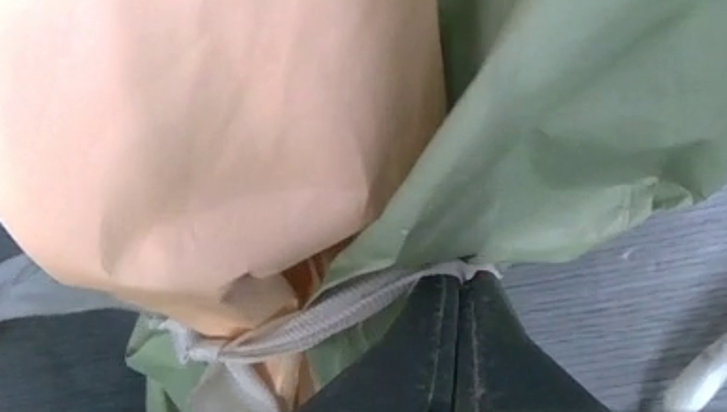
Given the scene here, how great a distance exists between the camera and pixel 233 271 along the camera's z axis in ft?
0.430

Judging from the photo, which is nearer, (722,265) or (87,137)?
(87,137)

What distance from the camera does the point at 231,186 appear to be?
129mm

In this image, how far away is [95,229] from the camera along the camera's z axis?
0.406 feet

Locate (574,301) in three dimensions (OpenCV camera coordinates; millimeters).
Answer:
(63, 28, 235)

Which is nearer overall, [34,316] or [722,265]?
[722,265]

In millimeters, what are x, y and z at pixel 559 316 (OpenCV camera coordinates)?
(58, 33, 237)

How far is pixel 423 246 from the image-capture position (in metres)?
0.140

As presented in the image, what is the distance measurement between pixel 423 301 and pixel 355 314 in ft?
0.040

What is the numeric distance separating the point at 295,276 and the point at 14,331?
0.533ft

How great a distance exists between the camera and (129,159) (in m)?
0.122

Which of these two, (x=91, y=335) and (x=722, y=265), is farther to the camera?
(x=91, y=335)

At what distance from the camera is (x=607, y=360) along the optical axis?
23.6 cm

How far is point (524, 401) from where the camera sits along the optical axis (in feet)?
0.276

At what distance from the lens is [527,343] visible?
0.341ft

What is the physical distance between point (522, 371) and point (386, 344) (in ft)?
0.065

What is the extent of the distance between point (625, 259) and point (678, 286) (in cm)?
1.8

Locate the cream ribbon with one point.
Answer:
(286, 329)
